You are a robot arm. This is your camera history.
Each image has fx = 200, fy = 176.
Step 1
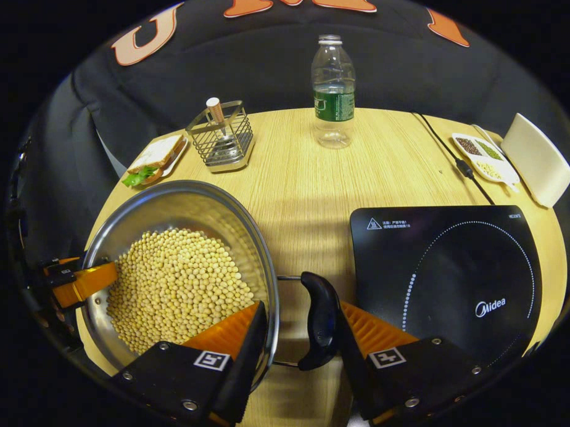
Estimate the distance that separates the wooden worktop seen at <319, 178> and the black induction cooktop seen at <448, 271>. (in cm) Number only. 22.3
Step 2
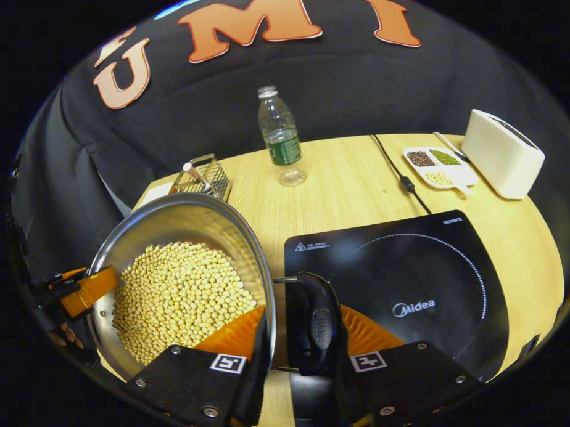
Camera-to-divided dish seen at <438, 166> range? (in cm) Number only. 33.0
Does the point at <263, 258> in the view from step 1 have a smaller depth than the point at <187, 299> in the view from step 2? Yes
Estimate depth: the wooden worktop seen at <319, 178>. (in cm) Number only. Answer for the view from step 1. 28.8
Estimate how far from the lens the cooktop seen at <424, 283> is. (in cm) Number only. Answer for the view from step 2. 16.6
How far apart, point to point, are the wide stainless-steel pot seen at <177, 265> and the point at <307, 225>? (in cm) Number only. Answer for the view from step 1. 16.9
